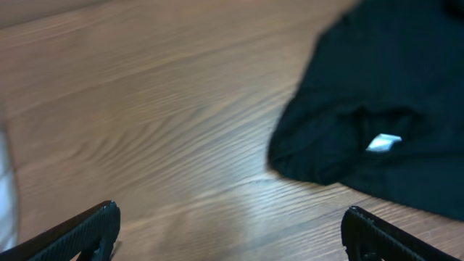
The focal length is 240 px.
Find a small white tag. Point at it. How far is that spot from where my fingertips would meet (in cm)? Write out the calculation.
Where the fingertips would meet: pixel (230, 214), depth ≈ 9.5 cm
Small white tag: pixel (384, 141), depth ≈ 31.3 cm
Ahead = object depth - fingertip depth = 31.3 - 9.5 = 21.8 cm
Right of the fingertips ≈ 20.4 cm
Down from the fingertips ≈ -2.0 cm
Total distance = sqrt(ahead^2 + right^2 + down^2) = sqrt(21.8^2 + 20.4^2 + (-2.0)^2) = 29.9 cm
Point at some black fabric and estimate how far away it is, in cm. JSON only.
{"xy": [382, 84], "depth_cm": 35.1}
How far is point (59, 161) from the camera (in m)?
0.324
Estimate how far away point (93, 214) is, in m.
0.079
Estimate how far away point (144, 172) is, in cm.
31.7
